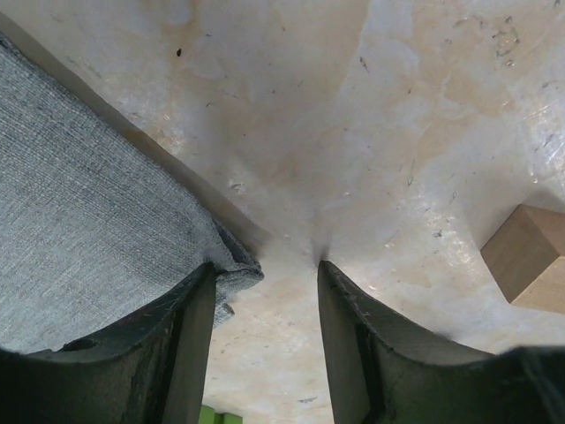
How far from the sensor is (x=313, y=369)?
0.670 ft

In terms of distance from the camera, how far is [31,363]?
39 millimetres

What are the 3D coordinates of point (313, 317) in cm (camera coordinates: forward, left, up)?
(17.4, -1.4, -4.8)

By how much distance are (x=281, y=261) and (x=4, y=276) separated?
0.110 m

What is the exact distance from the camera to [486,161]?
121 mm

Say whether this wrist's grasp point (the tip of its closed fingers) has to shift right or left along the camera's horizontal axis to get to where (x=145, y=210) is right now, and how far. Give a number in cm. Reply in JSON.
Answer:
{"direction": "left", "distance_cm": 4.0}

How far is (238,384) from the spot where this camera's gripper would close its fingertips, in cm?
10.3

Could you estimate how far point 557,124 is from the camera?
0.369 feet

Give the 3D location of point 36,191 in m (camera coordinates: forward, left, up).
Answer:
(0.122, 0.080, 0.007)

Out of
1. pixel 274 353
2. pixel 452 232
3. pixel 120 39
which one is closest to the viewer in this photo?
pixel 120 39

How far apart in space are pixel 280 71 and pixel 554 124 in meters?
0.082

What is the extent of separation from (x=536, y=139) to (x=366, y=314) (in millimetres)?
77

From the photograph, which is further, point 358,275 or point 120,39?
point 358,275

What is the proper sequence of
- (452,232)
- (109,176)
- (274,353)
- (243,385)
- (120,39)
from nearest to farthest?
1. (120,39)
2. (109,176)
3. (452,232)
4. (274,353)
5. (243,385)

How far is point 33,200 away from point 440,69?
131 mm

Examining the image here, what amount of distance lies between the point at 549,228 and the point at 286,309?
0.104 metres

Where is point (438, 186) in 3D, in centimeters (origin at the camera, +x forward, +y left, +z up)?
(12.7, -5.1, 0.8)

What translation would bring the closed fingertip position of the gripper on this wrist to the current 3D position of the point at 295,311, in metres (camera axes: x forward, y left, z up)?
(0.021, -0.012, -0.023)

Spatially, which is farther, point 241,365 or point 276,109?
point 241,365

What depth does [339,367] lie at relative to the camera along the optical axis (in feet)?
0.326

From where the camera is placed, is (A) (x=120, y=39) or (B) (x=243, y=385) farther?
(B) (x=243, y=385)

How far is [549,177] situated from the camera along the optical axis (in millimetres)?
125

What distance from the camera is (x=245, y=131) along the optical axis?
0.112m

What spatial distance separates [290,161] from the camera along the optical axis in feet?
0.391

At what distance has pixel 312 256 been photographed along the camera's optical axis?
0.147 metres

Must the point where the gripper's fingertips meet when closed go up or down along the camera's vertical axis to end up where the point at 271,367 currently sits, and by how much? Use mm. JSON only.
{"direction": "down", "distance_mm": 61}

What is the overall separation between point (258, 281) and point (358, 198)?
5.1 centimetres
